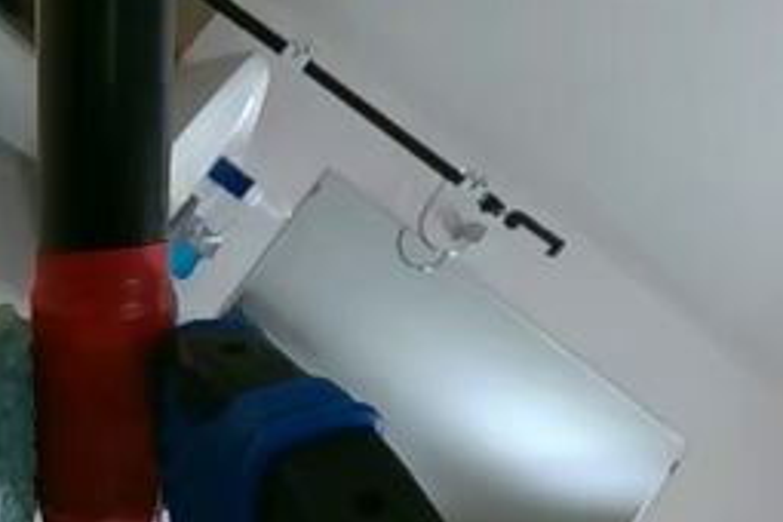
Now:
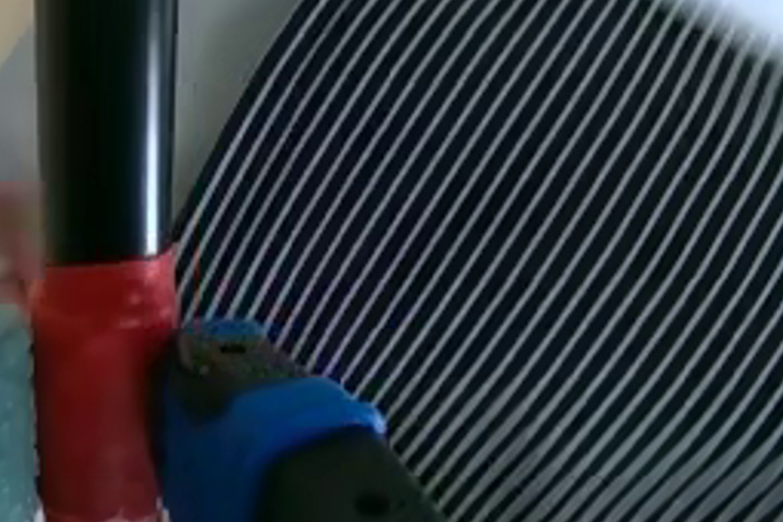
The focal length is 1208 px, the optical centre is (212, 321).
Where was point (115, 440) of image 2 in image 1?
moved
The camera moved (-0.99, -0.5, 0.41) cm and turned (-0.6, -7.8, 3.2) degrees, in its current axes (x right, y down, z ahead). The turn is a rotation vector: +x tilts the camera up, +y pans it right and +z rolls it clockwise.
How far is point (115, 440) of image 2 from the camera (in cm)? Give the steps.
Same point in image 1: it moved, so can't triangulate
Depth by eye ~ 12.0 cm
